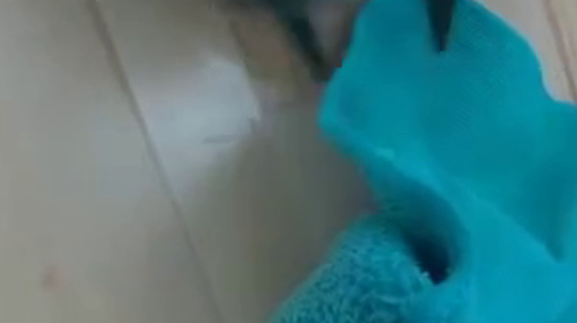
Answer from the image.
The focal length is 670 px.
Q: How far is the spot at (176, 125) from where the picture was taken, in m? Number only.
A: 0.251
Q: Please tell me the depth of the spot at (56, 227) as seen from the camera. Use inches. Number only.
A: 9.1
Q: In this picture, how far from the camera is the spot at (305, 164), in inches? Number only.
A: 10.5
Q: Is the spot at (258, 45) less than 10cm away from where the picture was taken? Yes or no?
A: no
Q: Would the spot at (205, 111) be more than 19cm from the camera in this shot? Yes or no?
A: yes
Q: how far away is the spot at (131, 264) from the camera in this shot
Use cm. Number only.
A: 23.9
